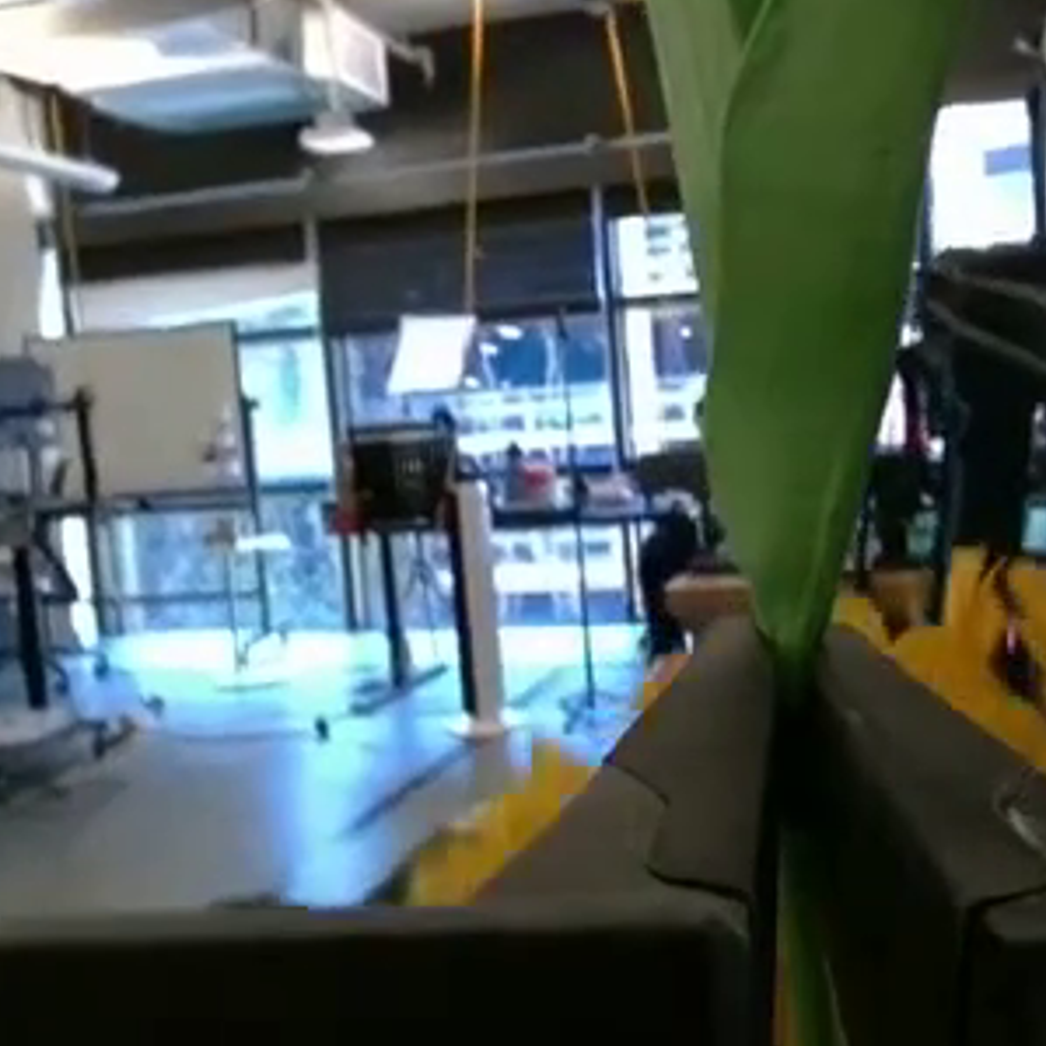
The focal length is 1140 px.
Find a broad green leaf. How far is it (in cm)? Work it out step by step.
Position in the image: (862, 19)
Edge pixels: (719, 209), (910, 254)
Span in pixels = sqrt((910 - 719)^2 + (254 - 209)^2) = 196 px
Physical span: about 1.6 cm
Distance = focal length * physical span / span in pixels = 1140 * 1.6 / 196 = 9.3 cm
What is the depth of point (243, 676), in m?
4.963
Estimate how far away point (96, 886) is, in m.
3.015
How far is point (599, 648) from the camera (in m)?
4.700
